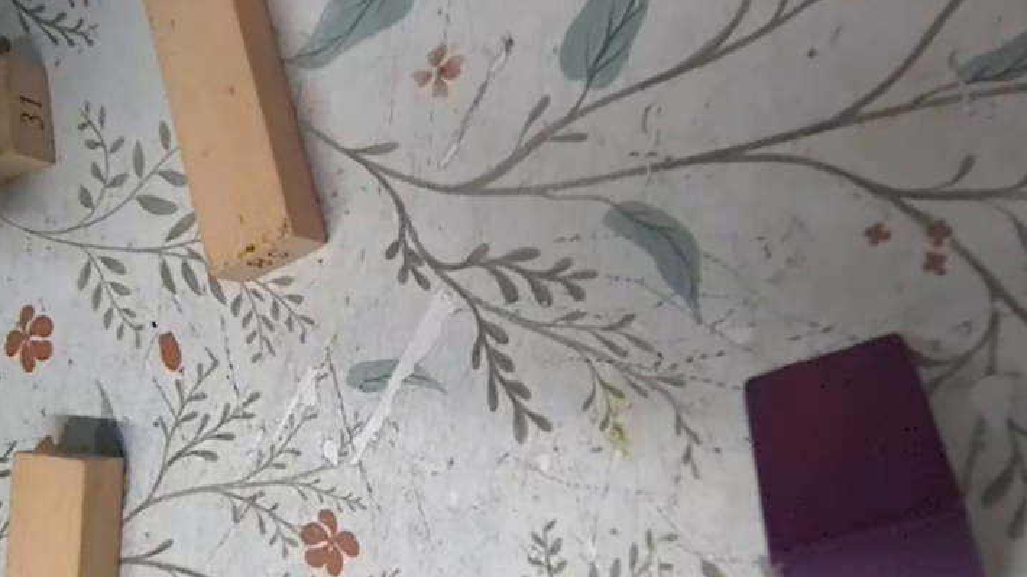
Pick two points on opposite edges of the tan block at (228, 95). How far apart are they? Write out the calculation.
True size ~ 2.8 cm
Edges: (171, 111), (286, 81)
Size in pixels = sqrt((286 - 171)**2 + (111 - 81)**2) = 119 px
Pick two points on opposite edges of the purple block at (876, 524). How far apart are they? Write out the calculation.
True size ~ 2.9 cm
Edges: (769, 556), (962, 499)
Size in pixels = sqrt((962 - 769)**2 + (556 - 499)**2) = 201 px
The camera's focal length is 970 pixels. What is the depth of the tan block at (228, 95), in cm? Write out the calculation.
Distance = focal length * true size / size in pixels = 970 * 2.8 / 119 = 22.8 cm
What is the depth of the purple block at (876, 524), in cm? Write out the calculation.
Distance = focal length * true size / size in pixels = 970 * 2.9 / 201 = 14.0 cm
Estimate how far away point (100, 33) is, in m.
0.255
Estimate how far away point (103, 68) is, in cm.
25.4
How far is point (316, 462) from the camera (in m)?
0.225
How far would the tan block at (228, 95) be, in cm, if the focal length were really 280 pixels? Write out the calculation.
Distance = focal length * true size / size in pixels = 280 * 2.8 / 119 = 6.6 cm
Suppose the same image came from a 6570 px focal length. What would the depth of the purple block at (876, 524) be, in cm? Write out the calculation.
Distance = focal length * true size / size in pixels = 6570 * 2.9 / 201 = 94.8 cm
